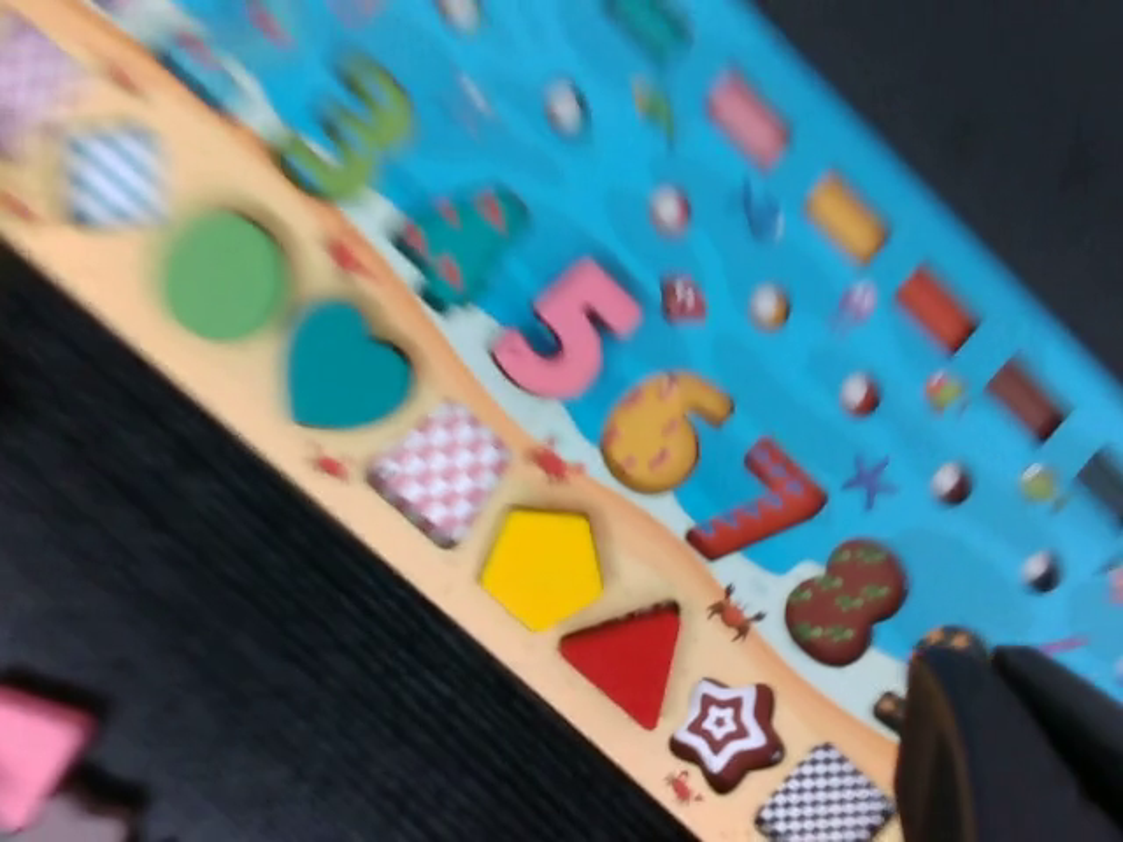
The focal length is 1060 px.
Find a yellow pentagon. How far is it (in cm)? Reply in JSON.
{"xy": [539, 574], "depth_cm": 30.8}
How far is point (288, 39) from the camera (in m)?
0.29
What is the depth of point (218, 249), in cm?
29.0
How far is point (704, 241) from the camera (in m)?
0.31
